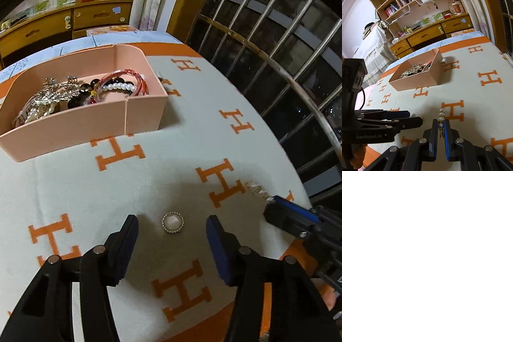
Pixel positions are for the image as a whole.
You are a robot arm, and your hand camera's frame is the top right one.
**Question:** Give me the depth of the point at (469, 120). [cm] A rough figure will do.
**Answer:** Its depth is about 14 centimetres.

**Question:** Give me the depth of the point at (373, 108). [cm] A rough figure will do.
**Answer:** Its depth is about 35 centimetres.

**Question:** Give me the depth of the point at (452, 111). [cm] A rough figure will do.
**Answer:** Its depth is about 17 centimetres.

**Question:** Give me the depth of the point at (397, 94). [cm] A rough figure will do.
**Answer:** Its depth is about 31 centimetres.

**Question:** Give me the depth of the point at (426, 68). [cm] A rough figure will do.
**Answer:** Its depth is about 31 centimetres.

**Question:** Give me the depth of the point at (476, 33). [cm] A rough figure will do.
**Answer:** Its depth is about 38 centimetres.

